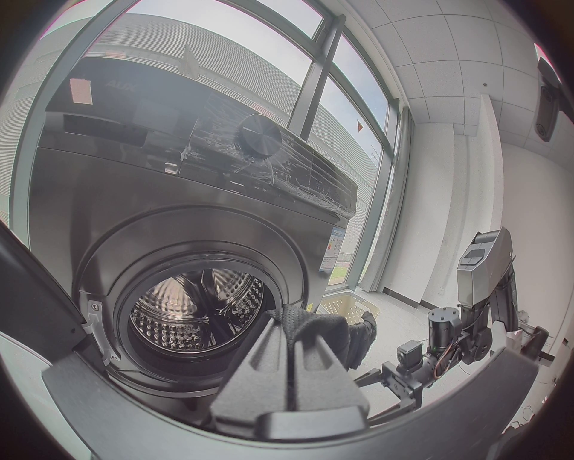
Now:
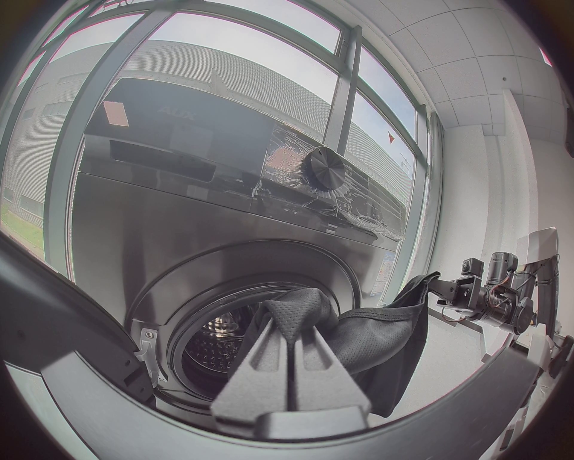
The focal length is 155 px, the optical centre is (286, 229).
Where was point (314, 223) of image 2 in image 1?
[249, 190]
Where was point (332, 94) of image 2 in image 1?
[303, 77]
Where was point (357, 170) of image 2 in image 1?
[301, 142]
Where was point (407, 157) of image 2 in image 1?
[375, 147]
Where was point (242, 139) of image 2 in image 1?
[176, 107]
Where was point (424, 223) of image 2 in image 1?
[387, 211]
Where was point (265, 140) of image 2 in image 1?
[199, 108]
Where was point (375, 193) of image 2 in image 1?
[320, 167]
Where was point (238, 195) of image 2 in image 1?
[167, 159]
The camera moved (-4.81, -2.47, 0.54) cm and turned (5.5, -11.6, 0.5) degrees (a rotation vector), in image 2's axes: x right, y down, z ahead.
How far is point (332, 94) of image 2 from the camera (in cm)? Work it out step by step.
In image 1: (303, 77)
Lens distortion: too large to triangulate
Depth ≈ 95.2 cm
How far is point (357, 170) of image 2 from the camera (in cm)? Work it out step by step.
In image 1: (301, 142)
Lens distortion: too large to triangulate
Depth ≈ 24.7 cm
